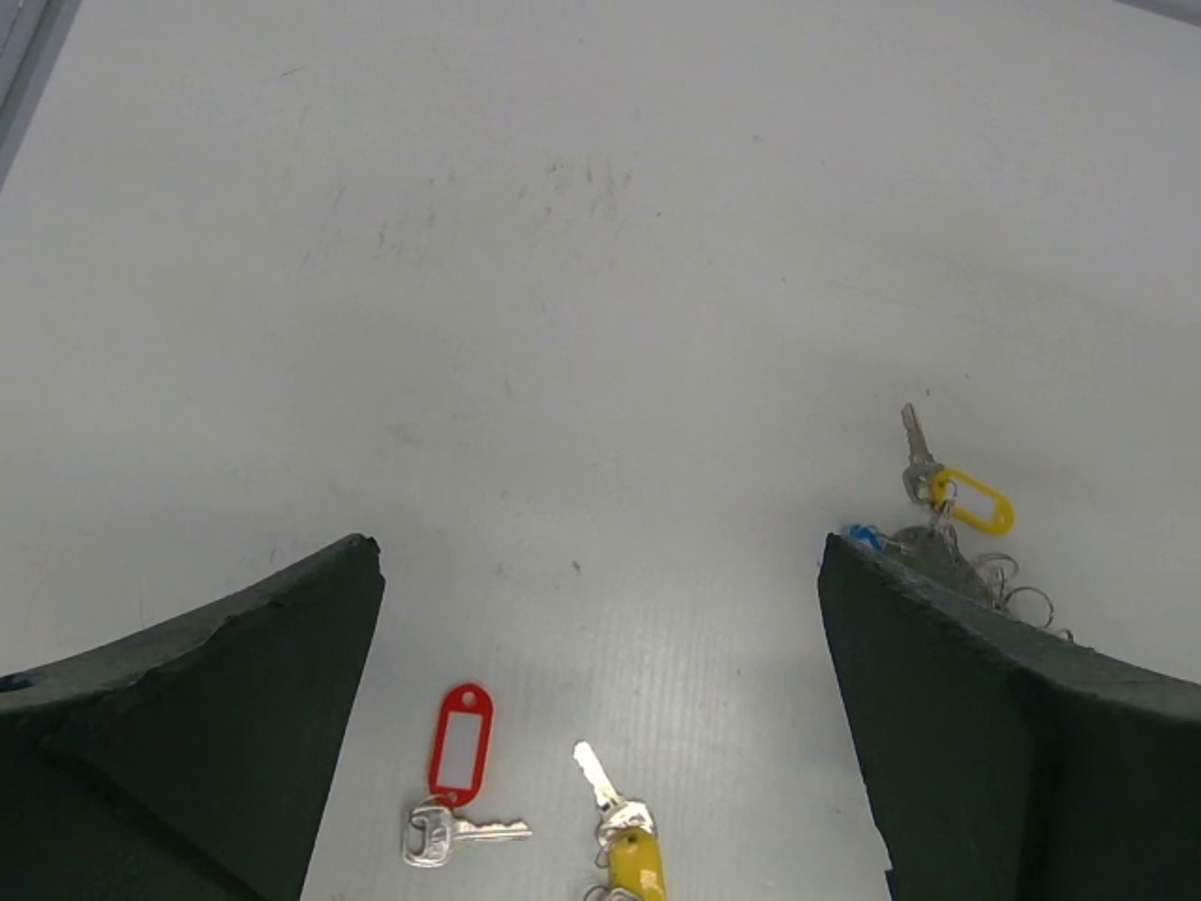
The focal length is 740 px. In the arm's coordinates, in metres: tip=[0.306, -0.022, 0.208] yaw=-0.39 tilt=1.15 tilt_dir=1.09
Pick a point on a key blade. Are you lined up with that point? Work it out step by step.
Key blade: pixel (607, 796)
Going straight down, the gripper lands at: (524, 607)
Error right in the image ~ 0.038 m
Error up in the image ~ -0.079 m
Image right, in the arm's axes = (cos(yaw), sin(yaw)) = (cos(-0.39), sin(-0.39)) = (0.925, -0.380)
Image up, in the arm's axes = (-sin(yaw), cos(yaw)) = (0.380, 0.925)
Move = error right * image right + error up * image up = 0.038 * (0.925, -0.380) + (-0.079) * (0.380, 0.925) = (0.005, -0.088) m
Target = tip + move = (0.306, -0.022) + (0.005, -0.088) = (0.311, -0.110) m
Distance to move = sqrt(0.005**2 + (-0.088)**2) = 0.088 m
Lined up (within 0.02 m)? 0.088 >= 0.02, so no
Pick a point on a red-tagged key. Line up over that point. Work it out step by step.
Red-tagged key: pixel (464, 721)
Going straight down, the gripper lands at: (524, 607)
Error right in the image ~ -0.023 m
Error up in the image ~ -0.049 m
Image right, in the arm's axes = (cos(yaw), sin(yaw)) = (cos(-0.39), sin(-0.39)) = (0.925, -0.380)
Image up, in the arm's axes = (-sin(yaw), cos(yaw)) = (0.380, 0.925)
Move = error right * image right + error up * image up = -0.023 * (0.925, -0.380) + (-0.049) * (0.380, 0.925) = (-0.040, -0.037) m
Target = tip + move = (0.306, -0.022) + (-0.040, -0.037) = (0.266, -0.059) m
Distance to move = sqrt((-0.040)**2 + (-0.037)**2) = 0.054 m
Already lined up (within 0.02 m)? 0.054 >= 0.02, so no
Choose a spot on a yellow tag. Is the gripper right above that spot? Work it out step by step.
Yellow tag: pixel (982, 505)
Going straight down, the gripper lands at: (524, 607)
Error right in the image ~ 0.235 m
Error up in the image ~ 0.055 m
Image right, in the arm's axes = (cos(yaw), sin(yaw)) = (cos(-0.39), sin(-0.39)) = (0.925, -0.380)
Image up, in the arm's axes = (-sin(yaw), cos(yaw)) = (0.380, 0.925)
Move = error right * image right + error up * image up = 0.235 * (0.925, -0.380) + 0.055 * (0.380, 0.925) = (0.238, -0.038) m
Target = tip + move = (0.306, -0.022) + (0.238, -0.038) = (0.544, -0.060) m
Distance to move = sqrt(0.238**2 + (-0.038)**2) = 0.241 m
Lined up (within 0.02 m)? 0.241 >= 0.02, so no
